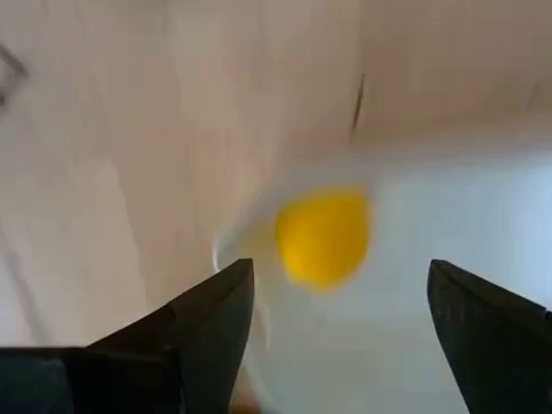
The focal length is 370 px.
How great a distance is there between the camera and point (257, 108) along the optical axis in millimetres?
204

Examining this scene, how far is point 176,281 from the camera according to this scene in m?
0.272

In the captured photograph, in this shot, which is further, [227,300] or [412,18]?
[412,18]

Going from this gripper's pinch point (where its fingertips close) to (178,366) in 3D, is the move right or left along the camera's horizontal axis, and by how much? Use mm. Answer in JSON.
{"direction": "left", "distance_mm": 31}

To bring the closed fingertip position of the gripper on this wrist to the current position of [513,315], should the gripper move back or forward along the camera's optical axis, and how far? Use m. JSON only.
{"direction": "back", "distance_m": 0.040}

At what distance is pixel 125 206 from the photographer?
0.245m

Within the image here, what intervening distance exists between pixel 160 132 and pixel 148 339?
175 mm

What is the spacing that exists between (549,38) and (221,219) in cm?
20.1

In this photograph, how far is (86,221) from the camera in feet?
0.835

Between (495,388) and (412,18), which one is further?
(412,18)

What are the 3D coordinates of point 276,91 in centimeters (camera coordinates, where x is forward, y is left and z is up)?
(19.9, -0.1, 6.1)

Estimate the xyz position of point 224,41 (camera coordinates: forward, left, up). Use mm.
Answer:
(190, 26, 83)

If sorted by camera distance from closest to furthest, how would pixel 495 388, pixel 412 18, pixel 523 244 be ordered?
1. pixel 495 388
2. pixel 412 18
3. pixel 523 244

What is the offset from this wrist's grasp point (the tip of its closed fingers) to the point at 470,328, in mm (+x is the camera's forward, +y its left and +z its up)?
(-41, -21, -3)

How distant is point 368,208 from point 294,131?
0.211ft

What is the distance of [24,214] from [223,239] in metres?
0.136

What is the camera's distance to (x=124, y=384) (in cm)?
4.3

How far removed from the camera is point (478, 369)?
0.066m

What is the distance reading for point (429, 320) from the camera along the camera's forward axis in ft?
0.278

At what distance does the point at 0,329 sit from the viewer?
0.321 meters

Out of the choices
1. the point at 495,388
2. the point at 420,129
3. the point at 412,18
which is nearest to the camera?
the point at 495,388

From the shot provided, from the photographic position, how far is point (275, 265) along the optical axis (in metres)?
0.254

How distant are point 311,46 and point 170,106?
83mm

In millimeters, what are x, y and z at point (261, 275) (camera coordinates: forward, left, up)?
(260, 10, -48)

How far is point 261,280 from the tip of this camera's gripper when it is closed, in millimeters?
158

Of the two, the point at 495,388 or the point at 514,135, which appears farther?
the point at 514,135

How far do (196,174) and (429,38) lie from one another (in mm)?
147
